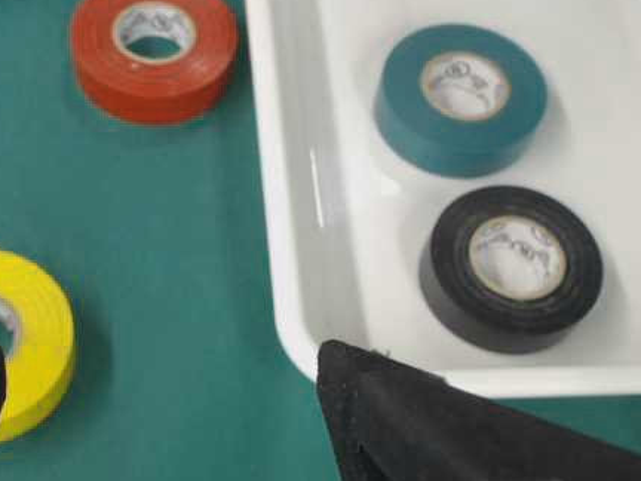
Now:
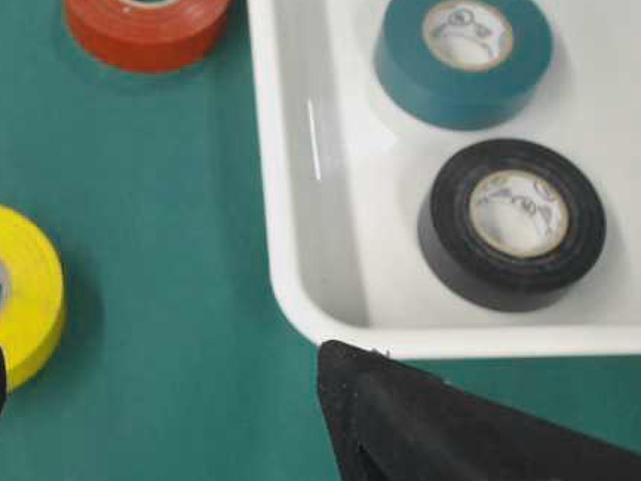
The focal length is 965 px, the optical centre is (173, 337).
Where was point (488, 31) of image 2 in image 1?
[485, 83]
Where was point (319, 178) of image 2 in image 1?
[322, 226]
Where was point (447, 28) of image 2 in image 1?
[444, 80]
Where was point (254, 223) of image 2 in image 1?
[259, 269]
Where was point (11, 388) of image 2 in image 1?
[22, 431]
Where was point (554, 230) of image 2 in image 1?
[552, 274]
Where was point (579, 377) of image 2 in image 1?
[580, 418]
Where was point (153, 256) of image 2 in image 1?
[161, 301]
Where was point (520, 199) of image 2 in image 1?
[518, 244]
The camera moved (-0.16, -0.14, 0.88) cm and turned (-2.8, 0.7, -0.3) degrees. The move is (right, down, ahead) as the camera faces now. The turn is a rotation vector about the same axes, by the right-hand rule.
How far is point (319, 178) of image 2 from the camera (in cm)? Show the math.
In image 1: (322, 226)
Lens distortion: small
Corrected for the turn = (322, 226) rotated by (2.8, -0.7, 0.3) degrees = (312, 179)
Parallax in x = 312 - 319 = -7 px, too small to triangulate
Depth ≈ 38.2 cm
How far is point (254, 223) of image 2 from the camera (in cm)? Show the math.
In image 1: (259, 269)
Lens distortion: small
Corrected for the turn = (259, 269) rotated by (2.8, -0.7, 0.3) degrees = (248, 222)
Parallax in x = 248 - 254 = -6 px, too small to triangulate
Depth ≈ 37.4 cm
